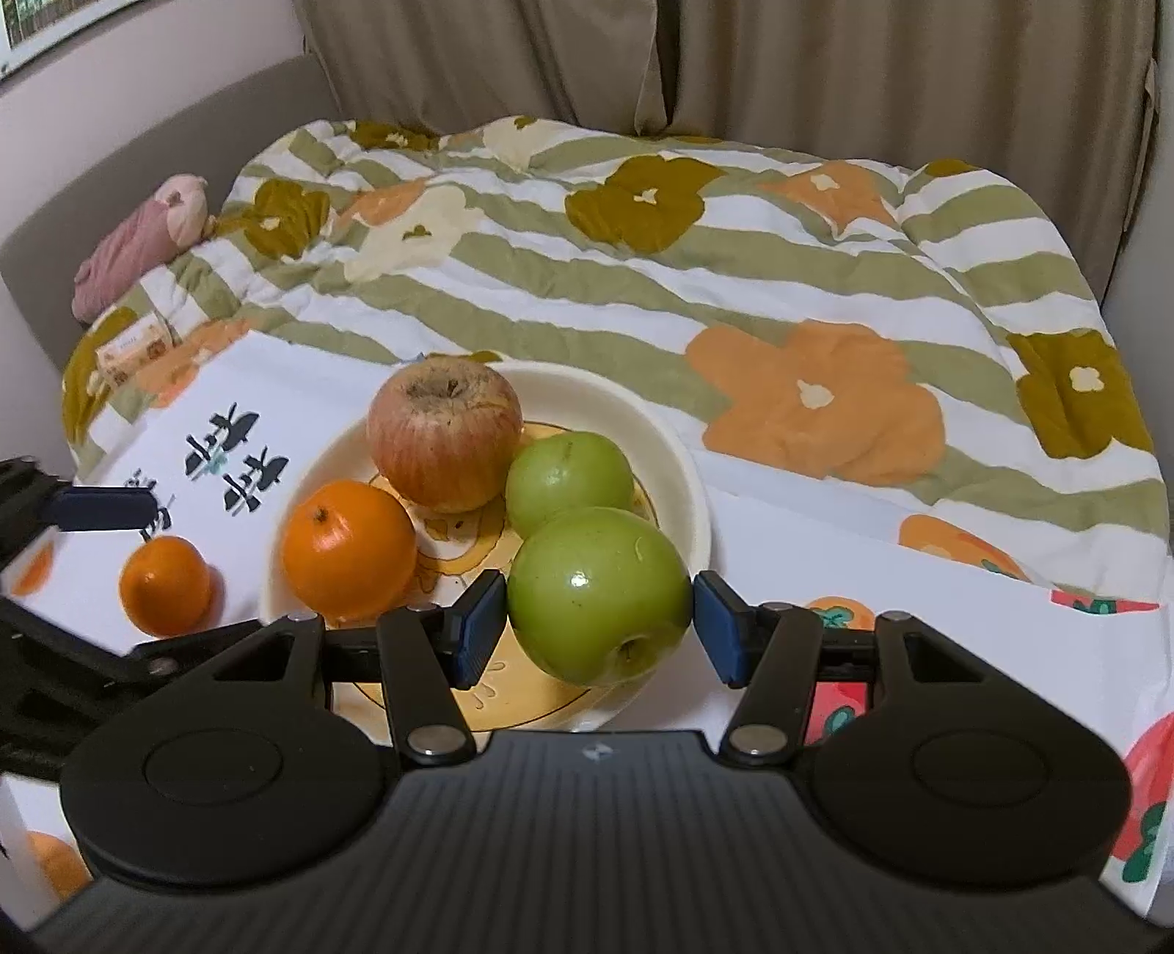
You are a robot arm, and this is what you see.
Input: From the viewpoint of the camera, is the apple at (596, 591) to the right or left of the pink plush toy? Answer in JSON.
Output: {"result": "right"}
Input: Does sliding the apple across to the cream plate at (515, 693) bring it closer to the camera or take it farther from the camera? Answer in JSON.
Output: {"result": "farther"}
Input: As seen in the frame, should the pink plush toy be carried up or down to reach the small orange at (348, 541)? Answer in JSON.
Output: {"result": "down"}
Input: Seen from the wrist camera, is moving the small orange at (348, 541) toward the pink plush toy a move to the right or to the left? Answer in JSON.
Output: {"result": "left"}
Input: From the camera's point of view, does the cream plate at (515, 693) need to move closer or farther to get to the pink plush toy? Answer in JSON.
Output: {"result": "farther"}
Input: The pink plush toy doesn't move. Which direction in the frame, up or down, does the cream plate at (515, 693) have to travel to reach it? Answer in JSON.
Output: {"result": "up"}
